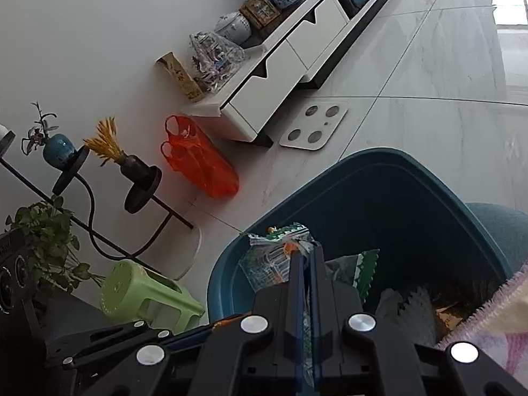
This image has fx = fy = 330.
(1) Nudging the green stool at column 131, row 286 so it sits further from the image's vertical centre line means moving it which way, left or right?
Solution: Left
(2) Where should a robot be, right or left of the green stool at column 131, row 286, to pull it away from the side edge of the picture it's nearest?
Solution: Right
